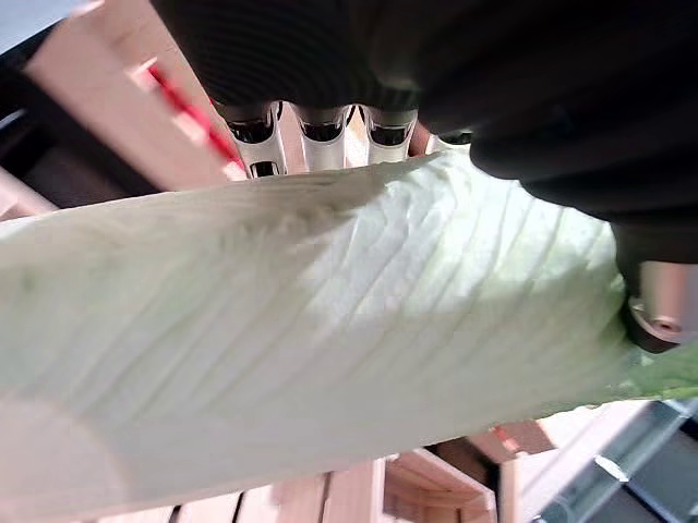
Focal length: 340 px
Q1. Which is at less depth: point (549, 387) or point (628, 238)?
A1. Point (628, 238) is in front.

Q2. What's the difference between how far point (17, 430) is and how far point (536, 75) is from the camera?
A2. Point (17, 430) is farther by 2.8 centimetres.

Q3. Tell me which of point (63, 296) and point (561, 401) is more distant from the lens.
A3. My answer is point (561, 401).

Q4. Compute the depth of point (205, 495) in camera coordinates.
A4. Close to 9.7 centimetres.

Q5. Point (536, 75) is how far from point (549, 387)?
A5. I'd say 8.8 centimetres.

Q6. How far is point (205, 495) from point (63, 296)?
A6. It's about 6.4 centimetres.

